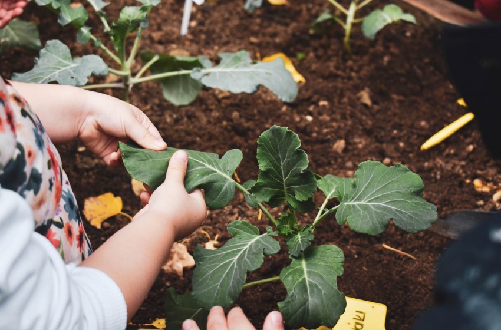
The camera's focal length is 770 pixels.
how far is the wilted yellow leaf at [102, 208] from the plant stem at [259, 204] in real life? 23.4 cm.
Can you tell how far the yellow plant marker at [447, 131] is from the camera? 103.9 cm.
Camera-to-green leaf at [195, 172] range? 78.4 cm.
